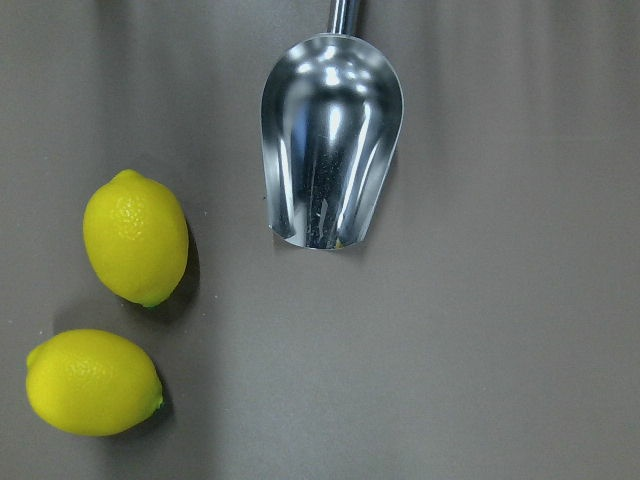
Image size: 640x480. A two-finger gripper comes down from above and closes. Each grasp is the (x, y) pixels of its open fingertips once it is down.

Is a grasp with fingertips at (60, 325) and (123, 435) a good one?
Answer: Yes

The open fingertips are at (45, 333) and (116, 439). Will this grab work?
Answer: Yes

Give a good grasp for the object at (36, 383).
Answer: [[93, 317], [97, 438]]

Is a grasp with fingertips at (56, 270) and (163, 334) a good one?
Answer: No

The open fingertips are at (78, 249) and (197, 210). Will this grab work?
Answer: Yes

